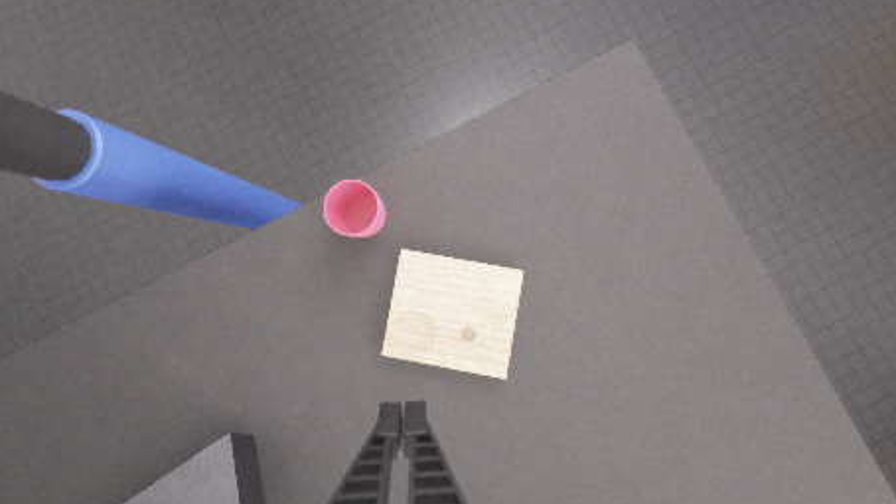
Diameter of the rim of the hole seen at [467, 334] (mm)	16 mm
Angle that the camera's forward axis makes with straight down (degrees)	3°
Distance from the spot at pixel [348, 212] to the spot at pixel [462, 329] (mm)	175 mm
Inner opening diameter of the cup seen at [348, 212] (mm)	51 mm
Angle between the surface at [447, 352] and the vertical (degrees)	90°
